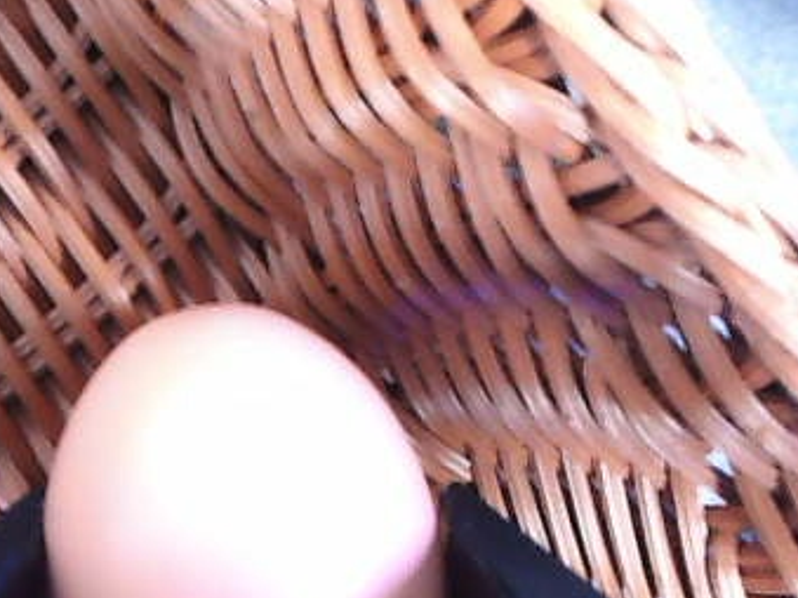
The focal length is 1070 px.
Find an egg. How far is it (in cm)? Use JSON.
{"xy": [241, 516], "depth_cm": 9.8}
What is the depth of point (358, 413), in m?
0.107
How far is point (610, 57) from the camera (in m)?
0.093
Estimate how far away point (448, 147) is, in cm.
11.4
